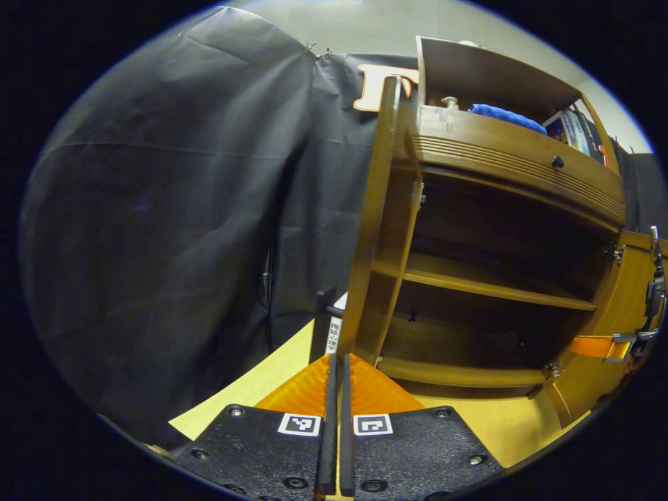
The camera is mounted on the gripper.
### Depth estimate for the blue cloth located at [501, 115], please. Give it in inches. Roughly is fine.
Relative to the camera, the blue cloth located at [501, 115] sits at a depth of 11 in.

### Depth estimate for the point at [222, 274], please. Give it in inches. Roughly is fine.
Relative to the camera, the point at [222, 274] sits at a depth of 21 in.

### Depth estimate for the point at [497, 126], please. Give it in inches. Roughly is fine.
Relative to the camera, the point at [497, 126] sits at a depth of 10 in.

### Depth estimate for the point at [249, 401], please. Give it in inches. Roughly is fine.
Relative to the camera, the point at [249, 401] sits at a depth of 14 in.

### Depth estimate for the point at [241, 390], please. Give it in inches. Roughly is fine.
Relative to the camera, the point at [241, 390] sits at a depth of 16 in.

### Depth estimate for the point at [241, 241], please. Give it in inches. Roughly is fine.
Relative to the camera, the point at [241, 241] sits at a depth of 21 in.

